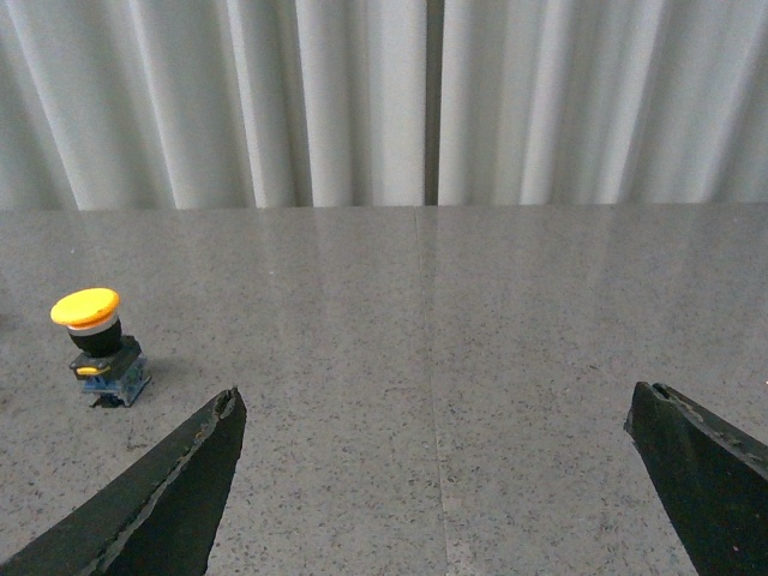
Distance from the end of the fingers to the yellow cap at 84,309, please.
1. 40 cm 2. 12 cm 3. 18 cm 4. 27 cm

4

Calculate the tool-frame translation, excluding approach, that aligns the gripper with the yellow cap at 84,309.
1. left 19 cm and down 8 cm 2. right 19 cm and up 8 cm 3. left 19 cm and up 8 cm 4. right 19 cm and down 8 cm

1

